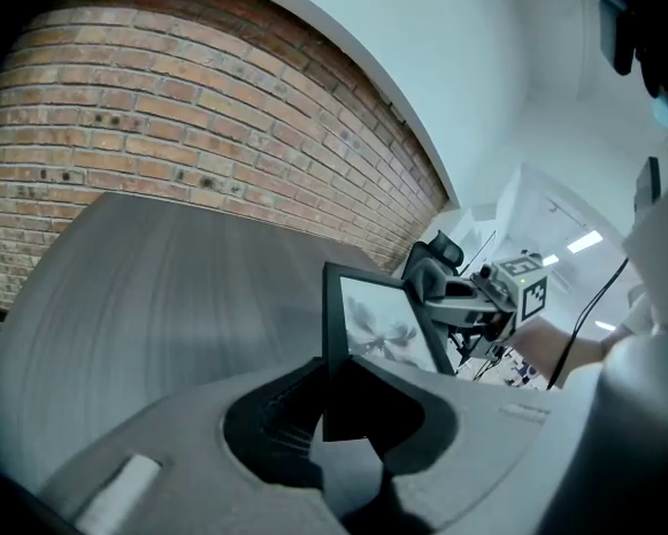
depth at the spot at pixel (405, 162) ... 33 inches
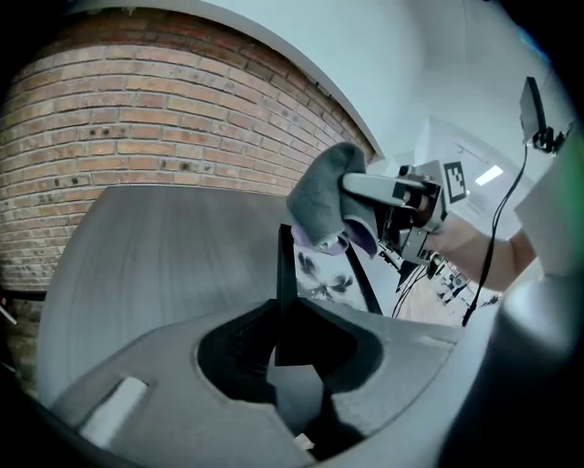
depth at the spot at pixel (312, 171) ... 7 inches
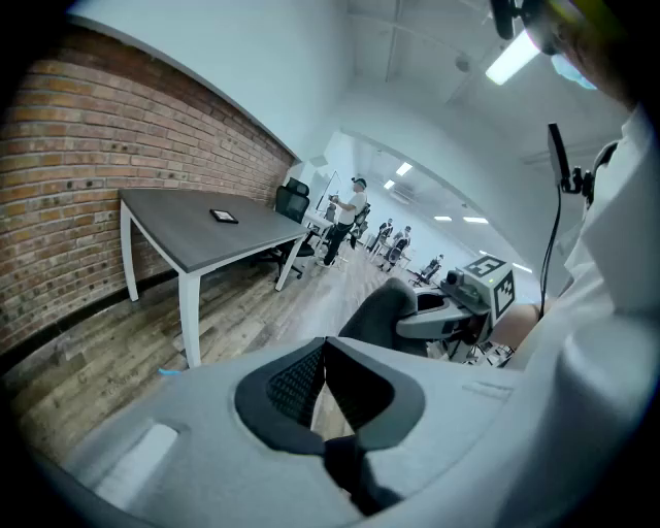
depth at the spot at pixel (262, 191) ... 69 inches
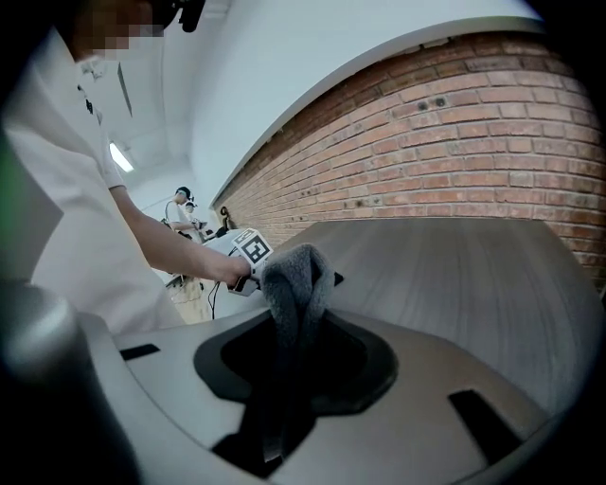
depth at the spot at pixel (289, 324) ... 3 inches
